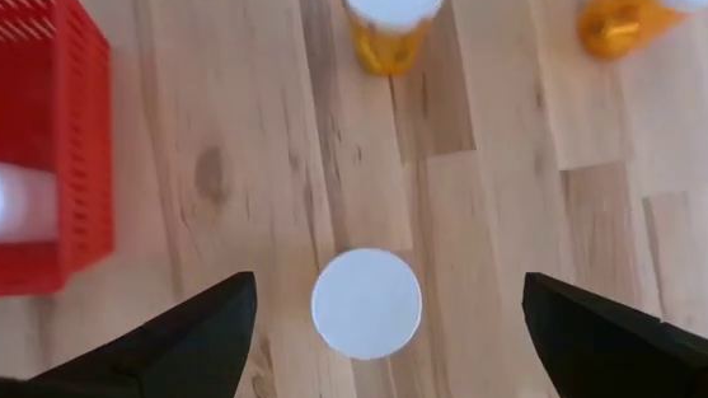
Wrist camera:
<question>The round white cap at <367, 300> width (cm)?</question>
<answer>4.4</answer>
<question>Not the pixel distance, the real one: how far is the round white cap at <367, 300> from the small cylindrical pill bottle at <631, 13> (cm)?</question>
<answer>18.7</answer>
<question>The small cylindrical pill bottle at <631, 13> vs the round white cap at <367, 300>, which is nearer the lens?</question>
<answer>round white cap</answer>
